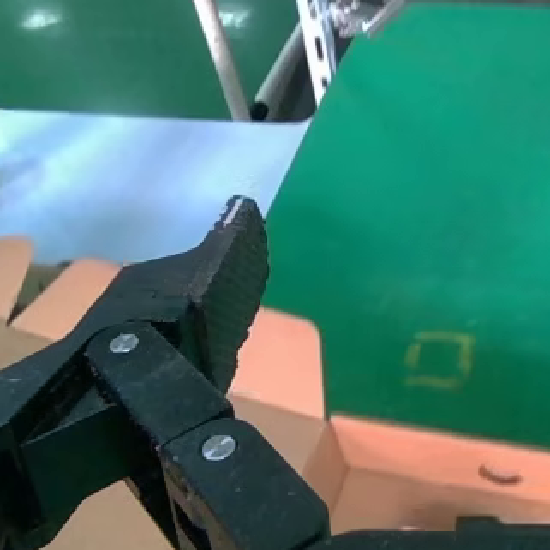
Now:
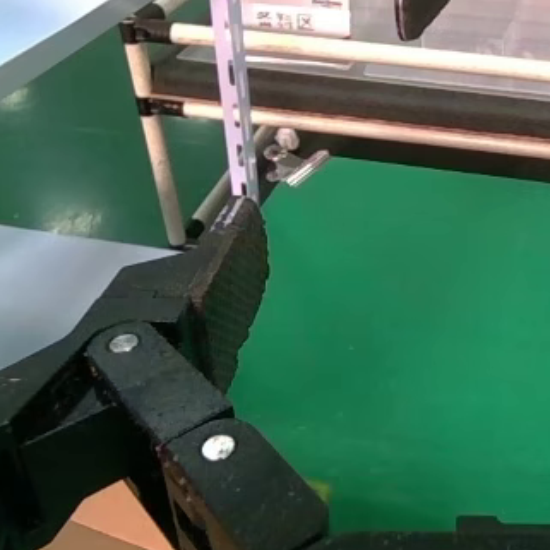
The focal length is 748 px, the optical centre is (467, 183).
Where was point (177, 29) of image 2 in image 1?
out of view
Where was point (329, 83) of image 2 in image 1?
out of view
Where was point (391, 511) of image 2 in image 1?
[545, 357]
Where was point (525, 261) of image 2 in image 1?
out of view
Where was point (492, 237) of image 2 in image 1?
out of view
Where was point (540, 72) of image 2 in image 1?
out of view
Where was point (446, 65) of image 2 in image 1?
out of view
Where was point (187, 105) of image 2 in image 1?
out of view
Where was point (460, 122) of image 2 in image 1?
out of view
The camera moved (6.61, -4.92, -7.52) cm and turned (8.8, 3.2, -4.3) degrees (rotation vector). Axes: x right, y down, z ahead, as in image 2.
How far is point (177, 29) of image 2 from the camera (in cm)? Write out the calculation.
Same point in image 1: out of view, so can't triangulate
Depth ≈ 118.2 cm
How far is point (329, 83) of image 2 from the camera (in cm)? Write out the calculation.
Same point in image 1: out of view, so can't triangulate
Depth ≈ 117.9 cm
